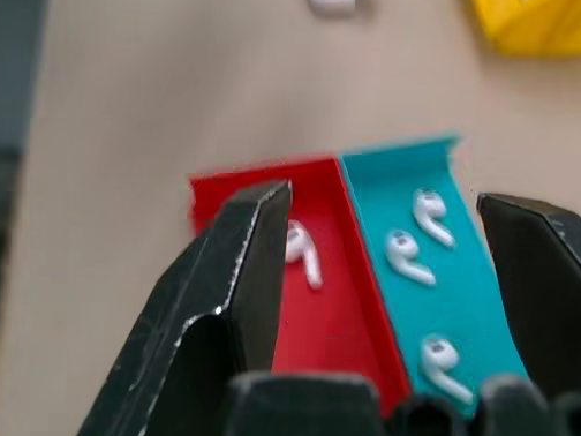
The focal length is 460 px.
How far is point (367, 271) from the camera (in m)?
0.217
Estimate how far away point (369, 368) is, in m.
0.211
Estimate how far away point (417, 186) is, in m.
0.269
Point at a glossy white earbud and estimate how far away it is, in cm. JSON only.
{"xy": [401, 248], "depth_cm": 23.9}
